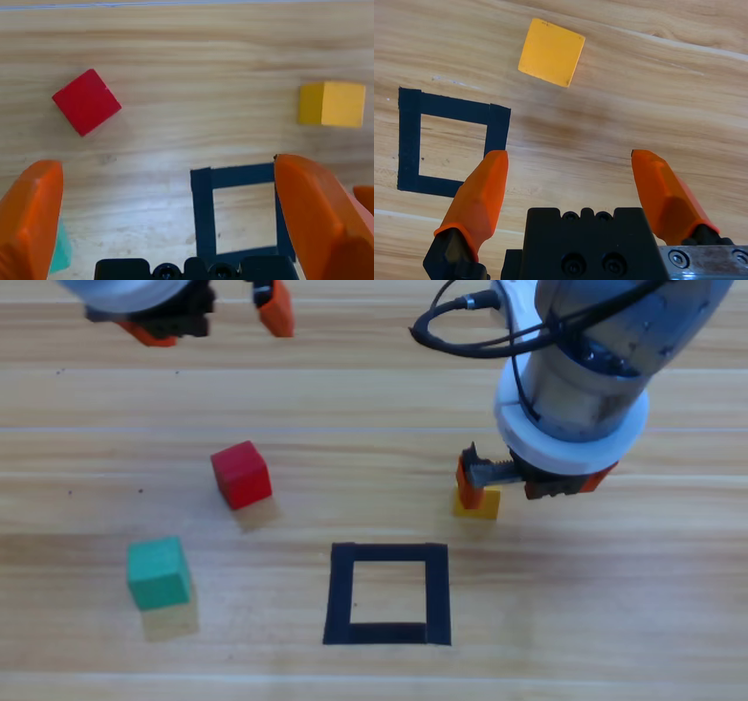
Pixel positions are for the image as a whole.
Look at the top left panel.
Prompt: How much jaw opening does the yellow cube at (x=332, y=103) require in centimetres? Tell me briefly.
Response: Around 3.9 cm, I'd say.

